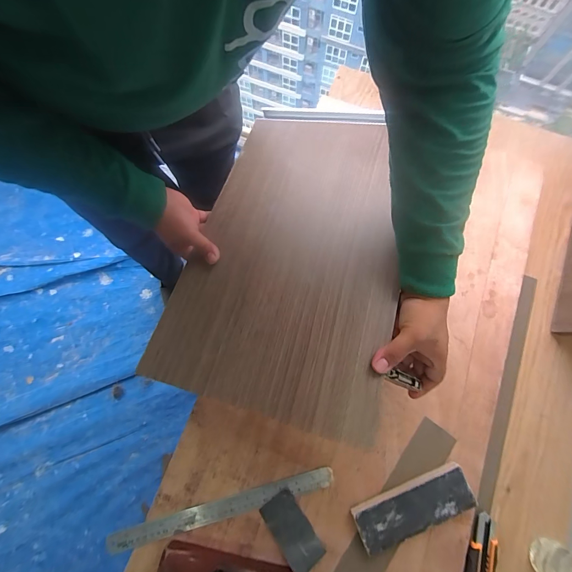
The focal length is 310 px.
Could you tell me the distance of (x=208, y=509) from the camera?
0.456 meters

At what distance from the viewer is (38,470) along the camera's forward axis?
1.056 m

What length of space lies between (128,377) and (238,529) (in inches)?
32.48

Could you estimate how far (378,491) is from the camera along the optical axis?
46.3 cm

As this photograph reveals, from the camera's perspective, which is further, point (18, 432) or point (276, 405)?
point (18, 432)

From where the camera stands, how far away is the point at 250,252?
18.45 inches

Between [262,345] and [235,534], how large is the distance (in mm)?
294

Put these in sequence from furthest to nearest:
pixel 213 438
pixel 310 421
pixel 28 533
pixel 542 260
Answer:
pixel 28 533 → pixel 542 260 → pixel 213 438 → pixel 310 421

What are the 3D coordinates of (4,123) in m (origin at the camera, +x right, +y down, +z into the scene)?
(-0.265, -0.153, 0.289)

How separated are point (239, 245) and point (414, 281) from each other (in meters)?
0.258

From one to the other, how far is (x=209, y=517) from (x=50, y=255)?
3.708 feet

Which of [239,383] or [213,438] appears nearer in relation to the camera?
[239,383]

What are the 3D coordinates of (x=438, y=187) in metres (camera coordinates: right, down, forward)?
(0.164, -0.106, 0.331)

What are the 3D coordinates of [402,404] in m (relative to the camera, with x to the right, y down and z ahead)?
(0.190, 0.192, 0.498)

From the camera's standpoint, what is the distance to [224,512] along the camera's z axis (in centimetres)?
45.5

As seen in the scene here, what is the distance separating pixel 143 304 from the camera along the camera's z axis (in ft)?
3.851

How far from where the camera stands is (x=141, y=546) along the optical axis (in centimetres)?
44.6

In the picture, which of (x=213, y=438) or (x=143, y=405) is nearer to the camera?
(x=213, y=438)

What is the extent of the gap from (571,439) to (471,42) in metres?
0.589

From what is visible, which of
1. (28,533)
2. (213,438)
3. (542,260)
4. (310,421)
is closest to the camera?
(310,421)

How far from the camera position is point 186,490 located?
46.2cm

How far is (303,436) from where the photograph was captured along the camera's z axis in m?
0.482

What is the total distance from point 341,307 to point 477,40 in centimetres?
29.0
